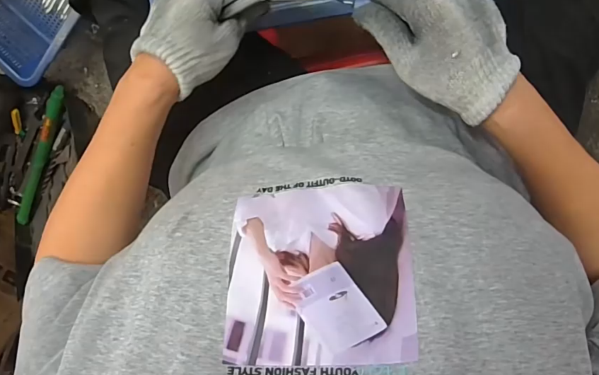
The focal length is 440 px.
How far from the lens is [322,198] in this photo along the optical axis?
23.9 centimetres

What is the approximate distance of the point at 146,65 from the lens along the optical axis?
0.305 meters

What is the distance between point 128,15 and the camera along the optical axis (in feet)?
1.273

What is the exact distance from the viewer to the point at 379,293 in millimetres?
206

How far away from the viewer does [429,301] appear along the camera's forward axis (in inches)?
7.58

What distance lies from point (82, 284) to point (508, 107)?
1.041 ft

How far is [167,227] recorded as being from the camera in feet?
0.816

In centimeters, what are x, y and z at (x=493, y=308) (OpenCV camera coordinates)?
(9.3, 5.9, 18.6)

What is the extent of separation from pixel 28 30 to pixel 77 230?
0.653 meters

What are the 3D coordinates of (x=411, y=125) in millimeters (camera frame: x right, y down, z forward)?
(85, -43, 318)

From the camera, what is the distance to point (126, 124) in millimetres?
306

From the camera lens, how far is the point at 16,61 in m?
0.685

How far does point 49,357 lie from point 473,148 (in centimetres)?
33.3

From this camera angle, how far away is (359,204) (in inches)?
9.10

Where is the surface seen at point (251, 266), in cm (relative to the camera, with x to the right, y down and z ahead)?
(-2.4, 4.1, 22.3)
